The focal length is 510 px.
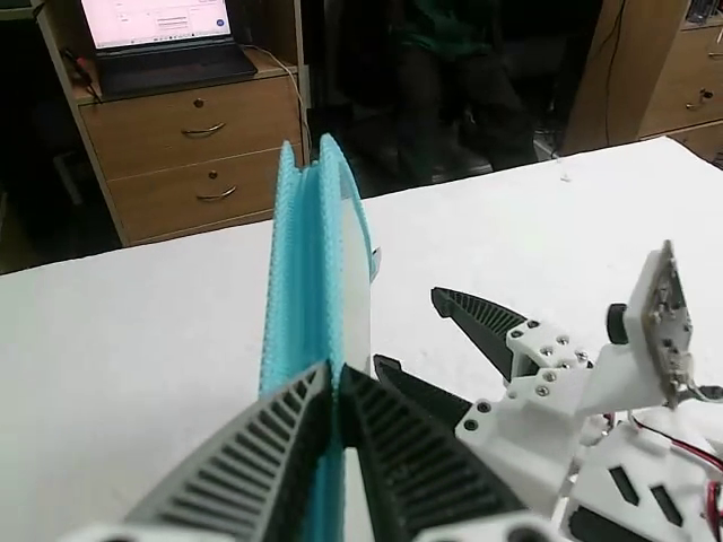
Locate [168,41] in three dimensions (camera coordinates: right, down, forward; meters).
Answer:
(-0.440, -0.539, 1.241)

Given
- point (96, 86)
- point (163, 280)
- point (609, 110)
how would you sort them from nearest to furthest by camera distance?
point (163, 280) → point (96, 86) → point (609, 110)

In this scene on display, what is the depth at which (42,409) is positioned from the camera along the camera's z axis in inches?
14.62

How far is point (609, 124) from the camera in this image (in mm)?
1508

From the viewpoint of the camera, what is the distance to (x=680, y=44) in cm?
127.7

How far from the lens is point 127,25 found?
1.18 metres

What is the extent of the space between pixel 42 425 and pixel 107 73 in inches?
39.18

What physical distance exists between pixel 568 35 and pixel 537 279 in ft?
4.95

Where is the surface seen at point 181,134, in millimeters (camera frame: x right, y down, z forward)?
(-394, -301, 1189)

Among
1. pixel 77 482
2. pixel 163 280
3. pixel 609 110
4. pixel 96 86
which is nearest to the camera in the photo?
pixel 77 482

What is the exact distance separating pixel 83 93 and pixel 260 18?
1.593ft

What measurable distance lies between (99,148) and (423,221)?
882mm

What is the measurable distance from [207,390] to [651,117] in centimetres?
146.7

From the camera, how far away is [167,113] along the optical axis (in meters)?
1.15

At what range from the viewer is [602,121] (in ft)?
5.01

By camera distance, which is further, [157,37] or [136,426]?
[157,37]

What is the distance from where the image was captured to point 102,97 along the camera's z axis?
1071mm

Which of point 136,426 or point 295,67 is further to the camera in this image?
point 295,67

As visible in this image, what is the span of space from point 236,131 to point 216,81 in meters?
0.13

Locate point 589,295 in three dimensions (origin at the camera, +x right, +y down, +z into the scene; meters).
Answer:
(0.213, 0.027, 0.464)

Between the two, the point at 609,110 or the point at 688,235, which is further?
the point at 609,110

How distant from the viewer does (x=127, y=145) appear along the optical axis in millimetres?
1145

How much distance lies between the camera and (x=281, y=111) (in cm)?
126.7
